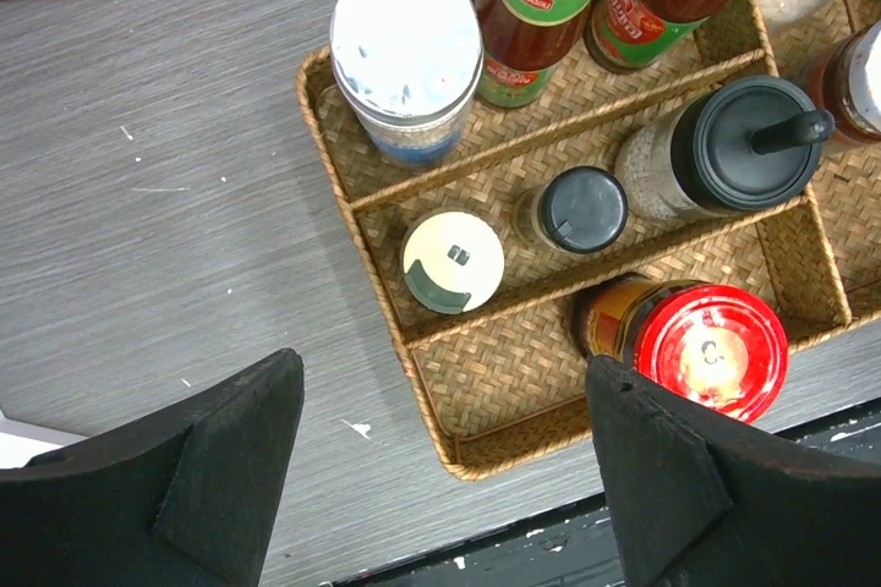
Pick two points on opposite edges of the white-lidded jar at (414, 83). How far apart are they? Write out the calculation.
True size ≈ 5.2 cm
Edge pixels: (337, 83), (476, 83)
Size in pixels = 476 − 337 = 139 px
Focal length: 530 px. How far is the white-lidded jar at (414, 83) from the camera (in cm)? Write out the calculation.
Depth = focal length × true size / size in pixels = 530 × 5.2 / 139 = 19.8 cm
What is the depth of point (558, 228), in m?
0.246
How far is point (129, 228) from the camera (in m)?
0.344
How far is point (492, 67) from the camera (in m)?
0.269
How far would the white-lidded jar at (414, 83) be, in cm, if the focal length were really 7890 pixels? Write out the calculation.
Depth = focal length × true size / size in pixels = 7890 × 5.2 / 139 = 295.2 cm
